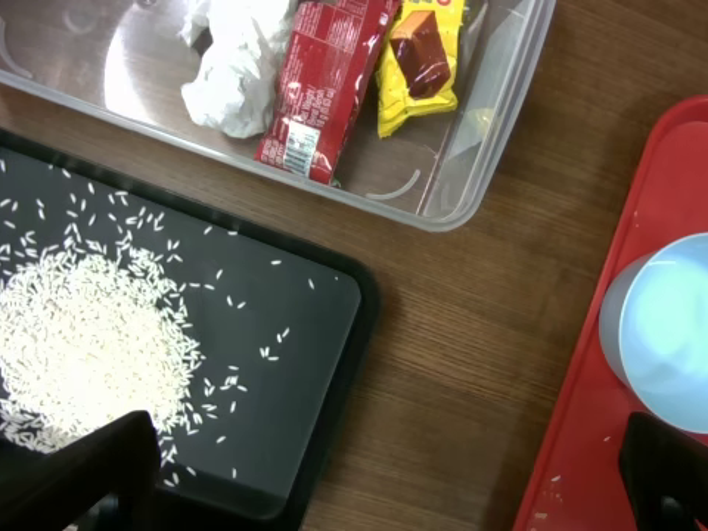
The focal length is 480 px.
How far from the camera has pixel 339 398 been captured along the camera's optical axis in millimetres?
300

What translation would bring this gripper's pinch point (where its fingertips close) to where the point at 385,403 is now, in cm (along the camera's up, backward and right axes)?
(-5.5, -21.3, 1.4)

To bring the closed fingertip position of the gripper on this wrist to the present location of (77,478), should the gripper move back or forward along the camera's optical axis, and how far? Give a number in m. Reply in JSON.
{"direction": "back", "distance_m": 0.020}

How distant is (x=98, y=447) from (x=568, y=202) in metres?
0.303

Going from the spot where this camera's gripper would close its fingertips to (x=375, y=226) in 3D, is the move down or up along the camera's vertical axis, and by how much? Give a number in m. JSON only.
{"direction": "up", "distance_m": 0.059}

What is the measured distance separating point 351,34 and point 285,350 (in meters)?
0.187

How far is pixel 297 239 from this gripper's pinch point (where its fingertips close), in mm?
217

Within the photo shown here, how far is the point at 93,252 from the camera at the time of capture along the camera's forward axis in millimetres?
300

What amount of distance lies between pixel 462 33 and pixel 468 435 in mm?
263

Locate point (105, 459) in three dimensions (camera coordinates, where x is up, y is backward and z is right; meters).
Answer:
(-0.032, -0.082, -0.041)

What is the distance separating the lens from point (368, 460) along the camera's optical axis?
30.7 cm

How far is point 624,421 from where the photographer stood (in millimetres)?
308

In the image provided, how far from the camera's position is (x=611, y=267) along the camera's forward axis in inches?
11.90

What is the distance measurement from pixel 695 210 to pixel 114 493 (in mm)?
364

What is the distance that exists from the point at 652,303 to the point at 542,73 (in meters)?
0.172

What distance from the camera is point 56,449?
0.984 ft

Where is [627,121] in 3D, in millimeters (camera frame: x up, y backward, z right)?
(98, -311, 187)

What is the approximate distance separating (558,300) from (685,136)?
0.472ft

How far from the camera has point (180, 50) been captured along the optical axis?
0.999ft

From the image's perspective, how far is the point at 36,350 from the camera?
0.299 metres

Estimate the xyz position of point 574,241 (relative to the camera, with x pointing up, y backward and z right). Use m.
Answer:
(0.016, -0.310, 0.148)

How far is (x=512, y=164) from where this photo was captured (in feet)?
1.015
